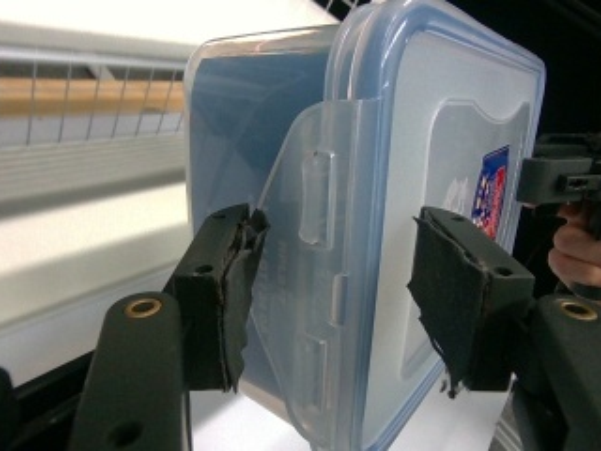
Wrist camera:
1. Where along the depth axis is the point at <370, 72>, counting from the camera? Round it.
about 0.09 m
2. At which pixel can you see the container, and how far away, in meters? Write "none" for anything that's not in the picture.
<425, 141>, 0.12 m
